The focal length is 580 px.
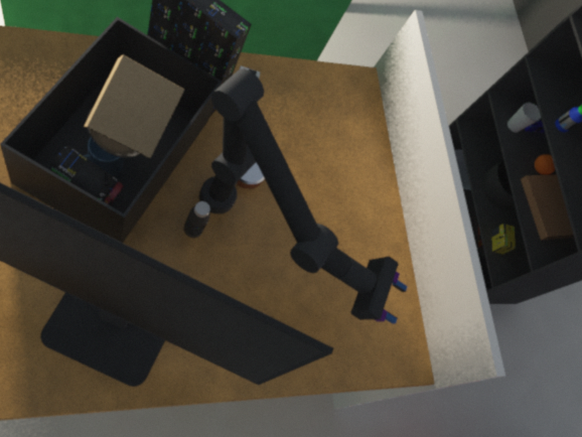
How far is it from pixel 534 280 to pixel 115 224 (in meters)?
1.385

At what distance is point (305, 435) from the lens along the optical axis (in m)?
1.806

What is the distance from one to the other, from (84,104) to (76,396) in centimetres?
63.9

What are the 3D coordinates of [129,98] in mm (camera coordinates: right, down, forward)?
(-303, -226, 1078)

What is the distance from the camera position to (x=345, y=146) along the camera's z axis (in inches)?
58.91

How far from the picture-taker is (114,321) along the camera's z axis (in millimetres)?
1120

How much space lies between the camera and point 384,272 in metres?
1.113

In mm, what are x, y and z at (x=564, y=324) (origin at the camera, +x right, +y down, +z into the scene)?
(1069, 416, 2275)

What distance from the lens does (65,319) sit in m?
1.121

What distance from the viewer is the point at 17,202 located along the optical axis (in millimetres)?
709

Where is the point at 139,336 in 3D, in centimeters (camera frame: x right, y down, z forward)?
(-30.3, 23.6, 115.2)

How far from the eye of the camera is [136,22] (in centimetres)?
183.2

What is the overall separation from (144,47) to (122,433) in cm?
107.3

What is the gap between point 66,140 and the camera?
1263 mm

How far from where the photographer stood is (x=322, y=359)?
126.4cm

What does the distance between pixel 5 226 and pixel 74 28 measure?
1221 millimetres

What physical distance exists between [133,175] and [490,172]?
1353mm

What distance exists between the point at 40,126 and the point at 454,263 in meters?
0.913
